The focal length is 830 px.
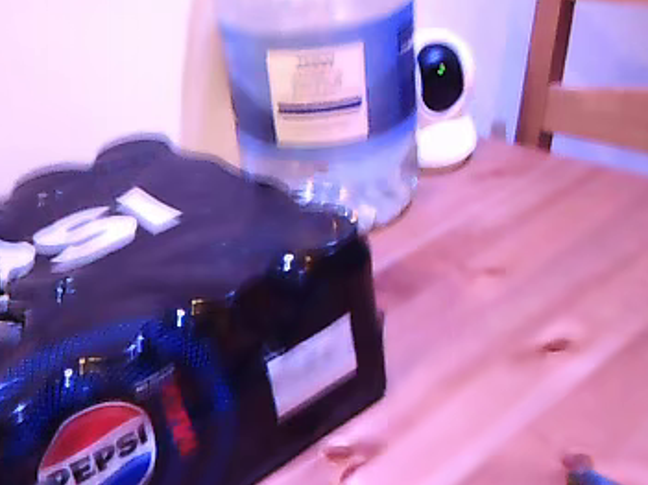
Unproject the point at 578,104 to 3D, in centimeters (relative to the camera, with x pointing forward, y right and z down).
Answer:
(86.9, 25.4, -13.7)

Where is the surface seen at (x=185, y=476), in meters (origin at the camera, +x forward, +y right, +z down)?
(0.418, -0.071, 0.120)

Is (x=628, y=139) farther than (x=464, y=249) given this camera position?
Yes

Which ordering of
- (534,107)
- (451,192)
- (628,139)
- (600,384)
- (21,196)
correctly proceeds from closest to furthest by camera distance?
(600,384) < (21,196) < (451,192) < (628,139) < (534,107)

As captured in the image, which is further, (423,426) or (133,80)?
(133,80)

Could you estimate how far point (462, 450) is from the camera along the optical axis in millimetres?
469

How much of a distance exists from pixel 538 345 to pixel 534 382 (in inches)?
1.56

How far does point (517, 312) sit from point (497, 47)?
0.480 meters

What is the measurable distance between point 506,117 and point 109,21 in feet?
1.787

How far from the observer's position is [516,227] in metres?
0.688

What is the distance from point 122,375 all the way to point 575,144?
654 millimetres

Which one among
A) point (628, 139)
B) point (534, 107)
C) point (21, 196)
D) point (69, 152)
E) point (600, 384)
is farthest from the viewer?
point (534, 107)

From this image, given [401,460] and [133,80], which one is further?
[133,80]

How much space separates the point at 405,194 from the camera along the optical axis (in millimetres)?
723

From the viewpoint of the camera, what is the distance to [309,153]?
655 mm

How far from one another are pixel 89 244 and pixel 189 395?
123mm

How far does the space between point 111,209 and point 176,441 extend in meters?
0.171

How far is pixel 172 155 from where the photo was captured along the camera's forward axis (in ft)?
1.914

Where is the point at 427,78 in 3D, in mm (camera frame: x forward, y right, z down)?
(759, 90, -144)

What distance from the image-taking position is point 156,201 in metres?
0.520

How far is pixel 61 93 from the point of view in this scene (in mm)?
618

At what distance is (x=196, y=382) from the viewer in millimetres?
411

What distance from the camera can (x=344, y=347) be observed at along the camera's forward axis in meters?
0.475
